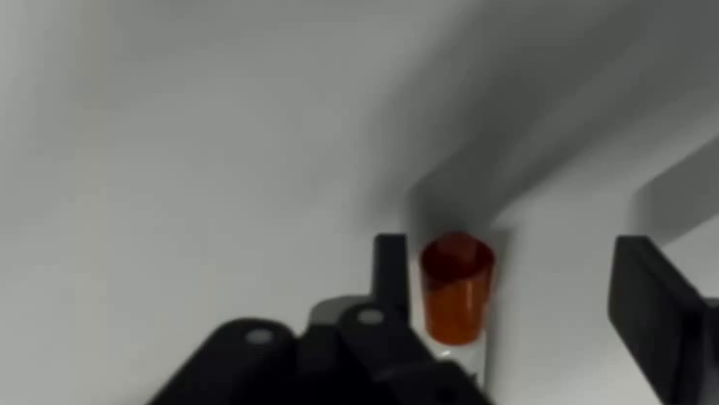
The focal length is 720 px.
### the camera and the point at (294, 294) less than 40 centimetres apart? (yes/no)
yes

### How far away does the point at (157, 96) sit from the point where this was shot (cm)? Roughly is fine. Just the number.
16

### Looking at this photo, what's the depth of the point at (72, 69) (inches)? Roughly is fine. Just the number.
6

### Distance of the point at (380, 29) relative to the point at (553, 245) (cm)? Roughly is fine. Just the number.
8

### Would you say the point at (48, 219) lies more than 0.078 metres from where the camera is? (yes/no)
yes

